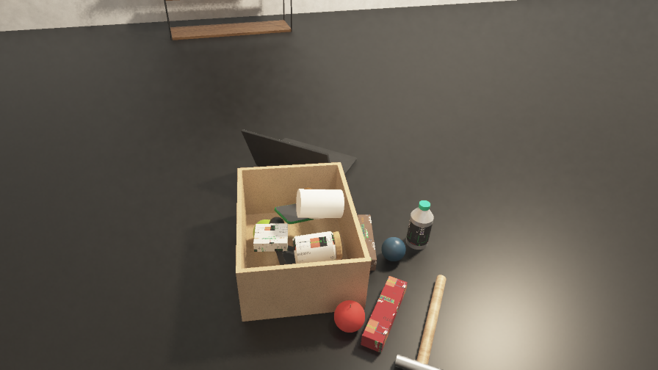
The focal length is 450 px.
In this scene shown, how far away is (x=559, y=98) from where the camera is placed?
6.993ft

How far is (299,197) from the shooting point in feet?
3.637

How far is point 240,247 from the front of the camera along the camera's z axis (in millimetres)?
1025

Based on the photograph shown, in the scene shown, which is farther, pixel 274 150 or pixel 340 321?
pixel 274 150

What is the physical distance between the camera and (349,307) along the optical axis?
3.364 feet

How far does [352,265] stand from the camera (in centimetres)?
100.3

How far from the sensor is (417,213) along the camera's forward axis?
48.20 inches

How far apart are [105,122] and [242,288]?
1.169m

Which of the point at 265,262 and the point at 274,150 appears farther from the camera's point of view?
the point at 274,150

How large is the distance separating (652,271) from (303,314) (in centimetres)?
98.0

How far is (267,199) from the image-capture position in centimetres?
134.6

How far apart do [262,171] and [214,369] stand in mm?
545

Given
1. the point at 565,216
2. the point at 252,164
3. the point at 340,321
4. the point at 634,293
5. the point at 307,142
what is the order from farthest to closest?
the point at 307,142
the point at 252,164
the point at 565,216
the point at 634,293
the point at 340,321

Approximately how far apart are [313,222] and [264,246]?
28.9 cm

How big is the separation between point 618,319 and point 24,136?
6.650 ft

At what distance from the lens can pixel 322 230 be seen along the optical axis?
1.323 m

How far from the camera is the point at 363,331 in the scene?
3.455 feet

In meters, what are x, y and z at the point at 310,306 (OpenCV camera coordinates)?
(-0.045, 0.291, 1.068)

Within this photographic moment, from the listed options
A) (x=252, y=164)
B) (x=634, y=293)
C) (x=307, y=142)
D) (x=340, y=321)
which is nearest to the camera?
(x=340, y=321)

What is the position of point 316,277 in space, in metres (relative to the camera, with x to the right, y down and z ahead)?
(-0.029, 0.211, 1.010)

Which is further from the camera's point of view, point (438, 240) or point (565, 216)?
point (565, 216)

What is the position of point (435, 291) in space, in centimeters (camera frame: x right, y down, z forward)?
(26.9, 27.0, 112.7)

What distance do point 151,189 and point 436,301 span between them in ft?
3.148
